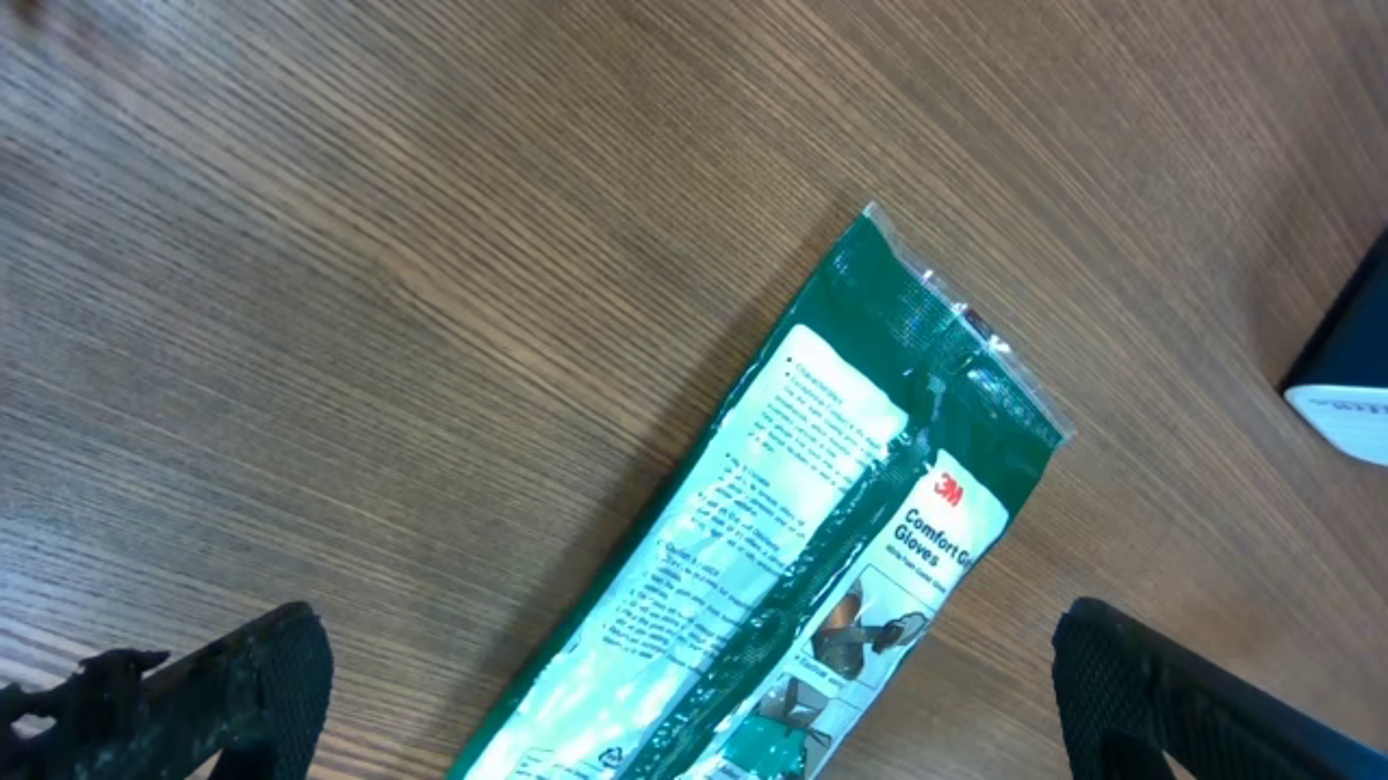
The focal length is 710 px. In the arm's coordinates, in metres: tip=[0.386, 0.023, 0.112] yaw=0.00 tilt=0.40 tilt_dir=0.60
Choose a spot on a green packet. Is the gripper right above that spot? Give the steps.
Green packet: at (846, 490)
Spot straight below the gripper: (552, 410)
Error right in the image ≈ 0.093 m
Error up in the image ≈ -0.030 m
Image right, in the arm's axes = (cos(yaw), sin(yaw)) = (cos(0.00), sin(0.00)) = (1.000, 0.000)
Image up, in the arm's axes = (-sin(yaw), cos(yaw)) = (0.000, 1.000)
Move = error right × image right + error up × image up = 0.093 × (1.000, 0.000) + (-0.030) × (0.000, 1.000) = (0.093, -0.030) m
New position = tip + move = (0.386, 0.023) + (0.093, -0.030) = (0.479, -0.007) m
Length of the move = √(0.093² + (-0.030)²) = 0.098 m
Lined up (within 0.02 m)? 0.098 ≥ 0.02, so no
